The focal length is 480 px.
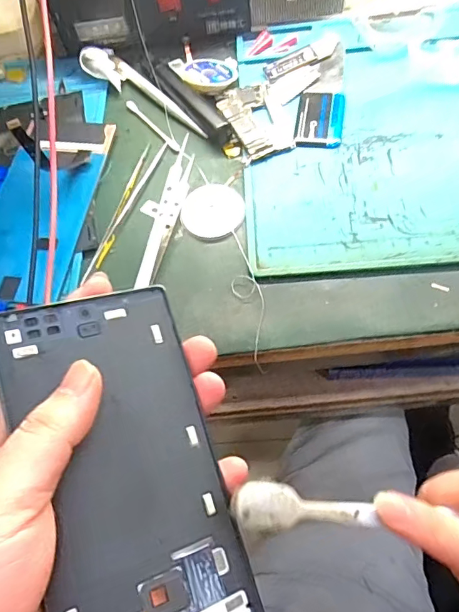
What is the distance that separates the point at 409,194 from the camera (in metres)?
0.324

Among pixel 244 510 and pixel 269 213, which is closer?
pixel 244 510

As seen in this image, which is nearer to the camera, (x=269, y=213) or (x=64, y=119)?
(x=269, y=213)

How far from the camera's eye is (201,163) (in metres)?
0.358

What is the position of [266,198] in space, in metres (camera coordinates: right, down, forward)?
(0.026, -0.075, 0.334)

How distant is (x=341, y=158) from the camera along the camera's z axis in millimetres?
344

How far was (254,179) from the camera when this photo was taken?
342 millimetres

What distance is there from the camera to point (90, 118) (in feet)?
1.264

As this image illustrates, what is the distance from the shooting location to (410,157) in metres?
0.337

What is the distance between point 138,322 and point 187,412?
0.045 m

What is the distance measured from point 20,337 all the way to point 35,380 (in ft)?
0.059

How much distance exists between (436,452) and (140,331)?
83.3cm

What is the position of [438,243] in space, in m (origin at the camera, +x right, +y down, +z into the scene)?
(0.133, -0.040, 0.303)

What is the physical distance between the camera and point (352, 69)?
379 mm

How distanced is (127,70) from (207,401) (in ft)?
1.038

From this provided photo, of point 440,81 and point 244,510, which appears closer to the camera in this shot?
point 244,510

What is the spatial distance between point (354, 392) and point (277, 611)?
0.630ft

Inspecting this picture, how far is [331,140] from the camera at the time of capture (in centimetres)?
35.2

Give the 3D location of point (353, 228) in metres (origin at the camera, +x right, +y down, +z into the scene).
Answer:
(0.082, -0.052, 0.316)

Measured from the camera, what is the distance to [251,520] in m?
0.181

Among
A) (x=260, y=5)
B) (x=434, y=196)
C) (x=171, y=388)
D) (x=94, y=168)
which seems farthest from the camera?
(x=260, y=5)

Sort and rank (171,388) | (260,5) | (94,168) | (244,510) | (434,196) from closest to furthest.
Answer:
(244,510) < (171,388) < (434,196) < (94,168) < (260,5)

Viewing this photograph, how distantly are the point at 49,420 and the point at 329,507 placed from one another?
0.115 metres
